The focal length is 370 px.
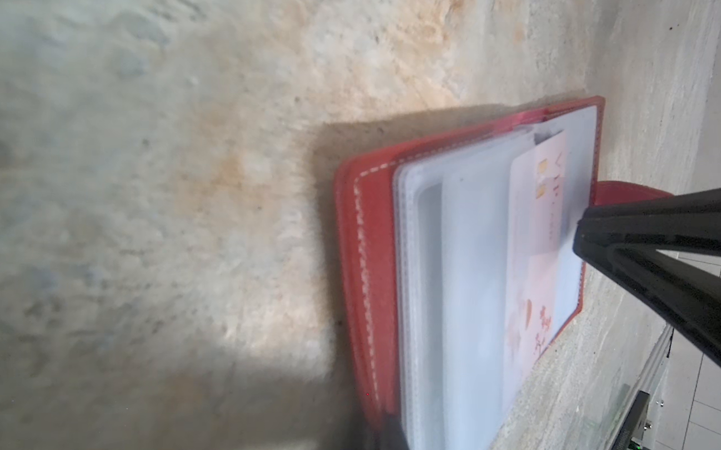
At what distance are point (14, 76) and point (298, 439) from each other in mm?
75

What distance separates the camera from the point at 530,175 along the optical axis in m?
0.123

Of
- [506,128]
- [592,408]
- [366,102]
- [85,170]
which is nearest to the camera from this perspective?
[85,170]

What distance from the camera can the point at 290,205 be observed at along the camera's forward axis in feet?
0.229

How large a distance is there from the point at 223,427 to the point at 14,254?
4.2 cm

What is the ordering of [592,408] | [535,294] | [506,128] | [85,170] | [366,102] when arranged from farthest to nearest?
[592,408]
[535,294]
[506,128]
[366,102]
[85,170]

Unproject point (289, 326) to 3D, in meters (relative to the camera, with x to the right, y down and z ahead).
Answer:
(-0.014, 0.019, 0.075)

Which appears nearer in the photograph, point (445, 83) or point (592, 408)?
point (445, 83)

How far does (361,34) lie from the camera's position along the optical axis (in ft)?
0.243

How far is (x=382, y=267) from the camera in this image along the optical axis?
0.085 m

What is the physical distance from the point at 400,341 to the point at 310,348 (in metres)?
0.025

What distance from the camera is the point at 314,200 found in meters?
0.073

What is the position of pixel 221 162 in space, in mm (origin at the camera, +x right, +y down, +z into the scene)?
(-22, -9, 60)

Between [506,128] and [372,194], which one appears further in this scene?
[506,128]

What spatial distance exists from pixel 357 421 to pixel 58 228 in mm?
72

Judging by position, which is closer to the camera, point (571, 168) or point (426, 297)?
point (426, 297)

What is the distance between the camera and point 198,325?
0.205 ft

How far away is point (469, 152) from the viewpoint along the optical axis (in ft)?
0.318

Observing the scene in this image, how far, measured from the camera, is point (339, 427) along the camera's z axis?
0.090 meters

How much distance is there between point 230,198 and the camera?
0.062 meters

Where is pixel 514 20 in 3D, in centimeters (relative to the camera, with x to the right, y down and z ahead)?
(4.8, -5.9, 11.2)

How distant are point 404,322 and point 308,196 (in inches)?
1.56

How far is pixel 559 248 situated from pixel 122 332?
0.155m
